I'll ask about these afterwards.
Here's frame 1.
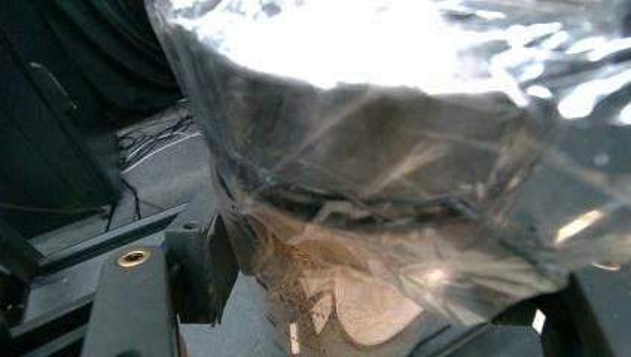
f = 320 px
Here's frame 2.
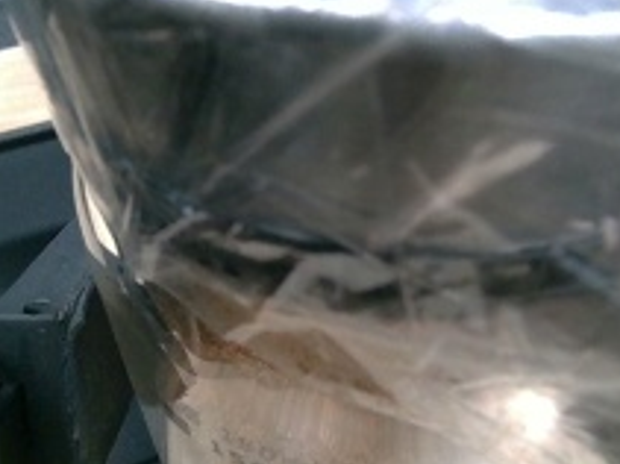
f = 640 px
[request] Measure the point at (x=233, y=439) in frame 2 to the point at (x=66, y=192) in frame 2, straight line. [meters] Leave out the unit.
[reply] 0.24
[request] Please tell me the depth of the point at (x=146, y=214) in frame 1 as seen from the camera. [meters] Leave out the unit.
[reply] 1.48
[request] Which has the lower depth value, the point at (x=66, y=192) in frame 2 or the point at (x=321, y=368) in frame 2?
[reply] point at (x=321, y=368) in frame 2
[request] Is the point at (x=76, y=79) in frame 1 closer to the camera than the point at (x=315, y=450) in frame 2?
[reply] No
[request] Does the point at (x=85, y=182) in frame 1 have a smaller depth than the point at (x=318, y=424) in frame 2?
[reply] No
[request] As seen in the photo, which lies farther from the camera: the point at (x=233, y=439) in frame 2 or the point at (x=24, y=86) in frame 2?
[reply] point at (x=24, y=86) in frame 2
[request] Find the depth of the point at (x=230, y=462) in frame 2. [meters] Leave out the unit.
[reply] 0.08
